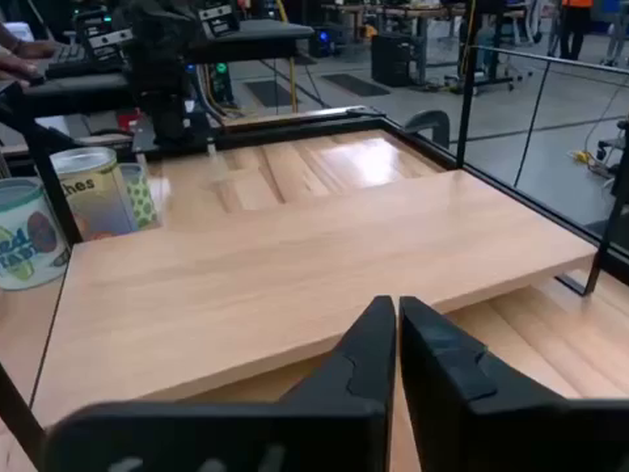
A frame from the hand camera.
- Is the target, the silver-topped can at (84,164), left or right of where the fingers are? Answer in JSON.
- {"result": "left"}
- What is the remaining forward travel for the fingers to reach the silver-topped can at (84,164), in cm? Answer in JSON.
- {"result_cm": 29.4}
